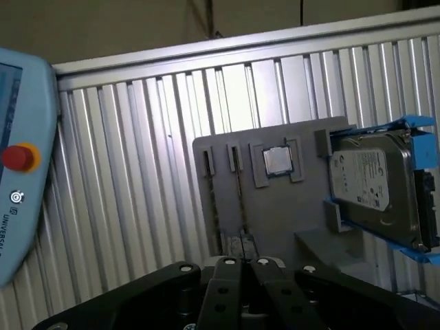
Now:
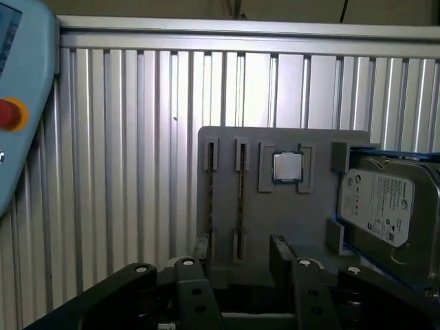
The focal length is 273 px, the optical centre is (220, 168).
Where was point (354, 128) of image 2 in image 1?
[332, 115]
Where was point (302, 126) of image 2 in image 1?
[284, 122]
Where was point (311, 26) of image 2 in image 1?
[275, 33]
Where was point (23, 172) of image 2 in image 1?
[42, 210]
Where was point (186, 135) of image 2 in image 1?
[182, 149]
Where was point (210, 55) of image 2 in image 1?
[191, 74]
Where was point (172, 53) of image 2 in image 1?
[157, 79]
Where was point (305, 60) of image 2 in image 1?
[276, 63]
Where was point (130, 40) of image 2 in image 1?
[118, 74]
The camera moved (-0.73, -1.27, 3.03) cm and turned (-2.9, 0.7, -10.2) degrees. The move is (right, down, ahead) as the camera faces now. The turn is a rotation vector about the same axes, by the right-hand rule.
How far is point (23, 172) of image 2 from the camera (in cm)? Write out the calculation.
In image 1: (42, 210)
Lens distortion: small
Without the rotation = (42, 210) rotated by (2.9, -0.7, 10.2) degrees = (34, 164)
Shift in x = 34 - 23 = 11 px
Pixels from centre = 34 - 220 = -186 px
Depth = (focal length · move right - pixels from centre · move ahead) / shift = (273 · (-0.73) - (-186) · 3.03) / 11 = (-199.29 - (-563.58)) / 11 = 364.29 / 11 = 33.1 cm
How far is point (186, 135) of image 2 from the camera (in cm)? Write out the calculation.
In image 1: (182, 149)
Lens distortion: small
Without the rotation = (182, 149) rotated by (2.9, -0.7, 10.2) degrees = (184, 128)
Shift in y = 128 - 135 = -7 px, too small to triangulate
Estimated depth ≈ 33.0 cm
